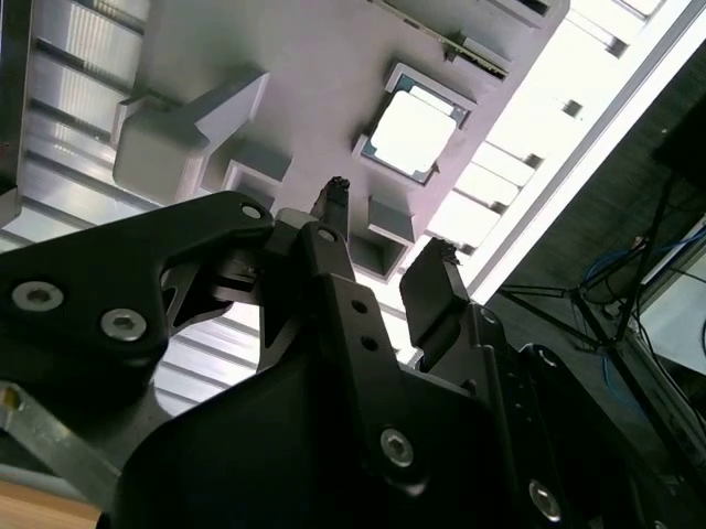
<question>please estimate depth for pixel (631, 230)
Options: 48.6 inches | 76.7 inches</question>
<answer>48.6 inches</answer>
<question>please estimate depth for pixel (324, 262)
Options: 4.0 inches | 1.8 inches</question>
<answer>4.0 inches</answer>
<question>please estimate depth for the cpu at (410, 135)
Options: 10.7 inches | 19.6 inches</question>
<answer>10.7 inches</answer>
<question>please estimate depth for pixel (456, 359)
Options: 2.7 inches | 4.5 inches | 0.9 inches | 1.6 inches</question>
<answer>4.5 inches</answer>
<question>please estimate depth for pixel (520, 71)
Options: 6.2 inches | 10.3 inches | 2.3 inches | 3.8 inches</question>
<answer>10.3 inches</answer>
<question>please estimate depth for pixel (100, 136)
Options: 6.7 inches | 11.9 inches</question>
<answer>11.9 inches</answer>
